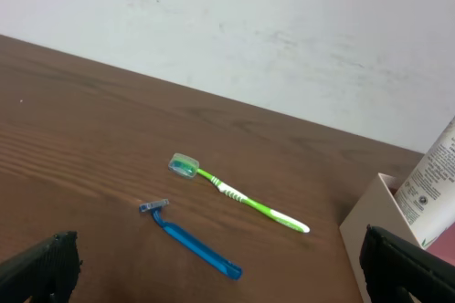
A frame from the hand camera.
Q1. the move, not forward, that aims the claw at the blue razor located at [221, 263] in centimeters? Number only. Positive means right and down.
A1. 0.8, 15.4

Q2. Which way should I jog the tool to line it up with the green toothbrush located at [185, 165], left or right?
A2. left

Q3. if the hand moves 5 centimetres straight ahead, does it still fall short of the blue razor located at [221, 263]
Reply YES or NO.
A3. YES.

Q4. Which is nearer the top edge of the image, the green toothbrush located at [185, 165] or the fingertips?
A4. The green toothbrush located at [185, 165].

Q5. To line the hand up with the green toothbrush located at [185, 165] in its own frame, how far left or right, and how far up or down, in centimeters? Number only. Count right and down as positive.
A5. -3.6, 12.2

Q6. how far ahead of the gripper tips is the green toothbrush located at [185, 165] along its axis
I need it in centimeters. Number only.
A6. 25.1

